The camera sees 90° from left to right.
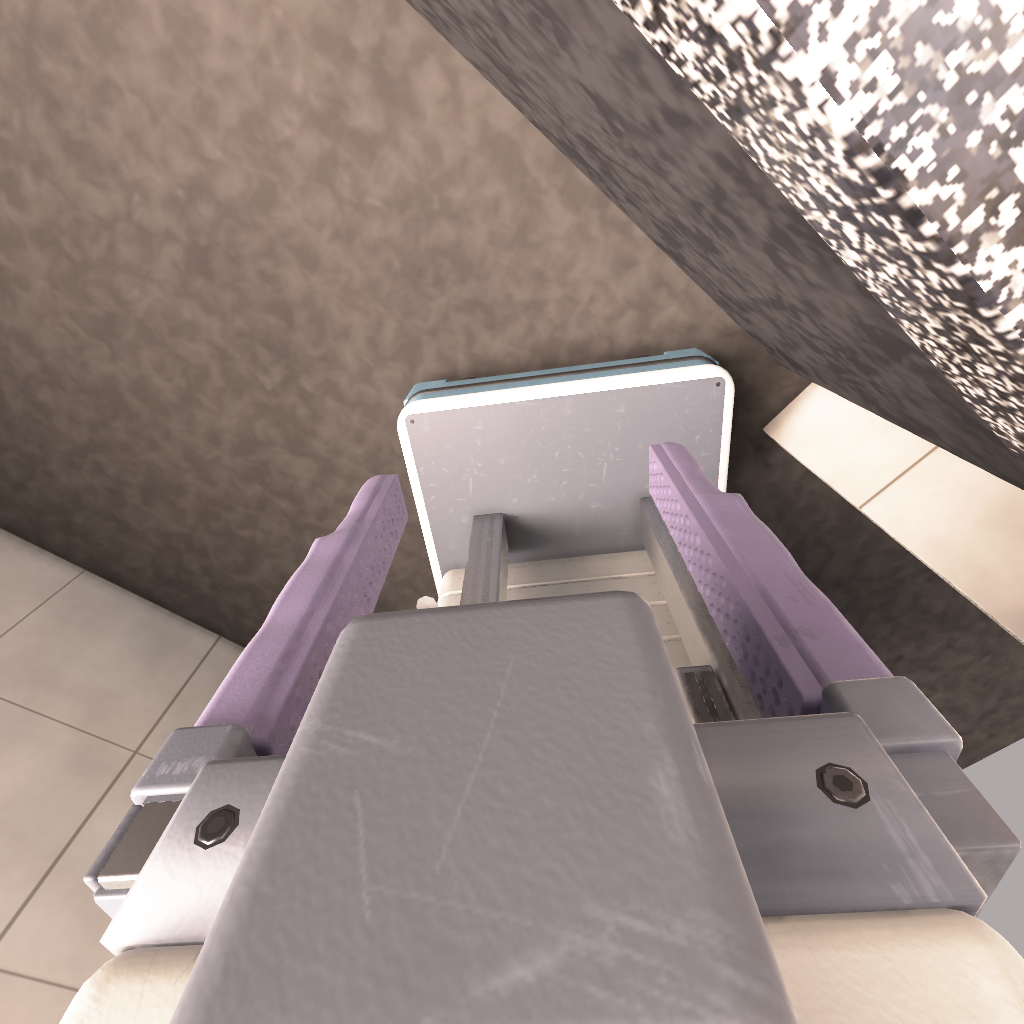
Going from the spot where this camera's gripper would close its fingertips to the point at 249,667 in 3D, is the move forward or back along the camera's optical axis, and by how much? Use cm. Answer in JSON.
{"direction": "back", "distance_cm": 7.5}

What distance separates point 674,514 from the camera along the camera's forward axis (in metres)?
0.14

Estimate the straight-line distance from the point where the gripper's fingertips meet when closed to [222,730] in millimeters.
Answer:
111

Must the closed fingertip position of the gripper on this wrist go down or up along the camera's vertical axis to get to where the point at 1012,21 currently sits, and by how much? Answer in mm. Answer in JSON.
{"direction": "up", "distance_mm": 119}

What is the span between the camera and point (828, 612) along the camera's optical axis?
8.7cm

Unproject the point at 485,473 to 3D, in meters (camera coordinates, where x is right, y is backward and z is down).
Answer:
(-0.046, -0.888, -0.067)

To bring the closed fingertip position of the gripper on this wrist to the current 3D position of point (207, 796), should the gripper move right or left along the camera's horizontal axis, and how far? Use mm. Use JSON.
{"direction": "left", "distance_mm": 40}

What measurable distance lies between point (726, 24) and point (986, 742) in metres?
2.14

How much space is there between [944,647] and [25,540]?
234.7cm

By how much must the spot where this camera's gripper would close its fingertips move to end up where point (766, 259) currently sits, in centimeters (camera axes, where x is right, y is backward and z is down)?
(23.9, -31.8, -23.1)

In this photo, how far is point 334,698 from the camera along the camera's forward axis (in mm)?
42

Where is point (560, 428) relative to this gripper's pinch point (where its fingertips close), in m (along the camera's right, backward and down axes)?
(0.076, -0.678, -0.129)

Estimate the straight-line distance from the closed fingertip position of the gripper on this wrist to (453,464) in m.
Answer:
0.72

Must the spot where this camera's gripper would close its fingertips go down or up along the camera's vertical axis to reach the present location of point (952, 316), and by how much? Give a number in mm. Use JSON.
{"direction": "up", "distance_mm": 62}

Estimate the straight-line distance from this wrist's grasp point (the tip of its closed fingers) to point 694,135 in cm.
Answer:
35.7

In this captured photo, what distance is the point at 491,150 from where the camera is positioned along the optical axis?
2.775ft

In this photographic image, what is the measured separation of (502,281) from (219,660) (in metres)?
1.16

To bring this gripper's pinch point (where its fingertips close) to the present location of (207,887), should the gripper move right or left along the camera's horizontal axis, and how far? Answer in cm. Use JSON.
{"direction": "left", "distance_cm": 3.5}

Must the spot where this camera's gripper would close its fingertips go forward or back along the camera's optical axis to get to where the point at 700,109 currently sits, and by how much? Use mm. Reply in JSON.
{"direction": "forward", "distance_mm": 162}

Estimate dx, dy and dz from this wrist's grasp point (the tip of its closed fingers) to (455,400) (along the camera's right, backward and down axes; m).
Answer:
(-0.096, -0.660, -0.171)
